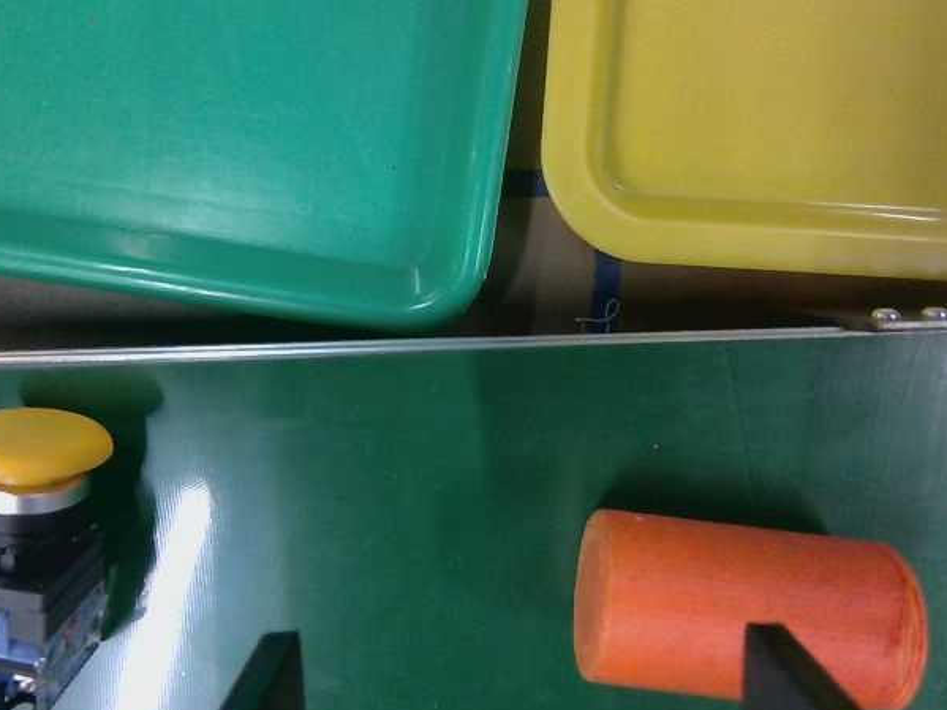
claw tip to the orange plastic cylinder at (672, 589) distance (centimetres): 5.5
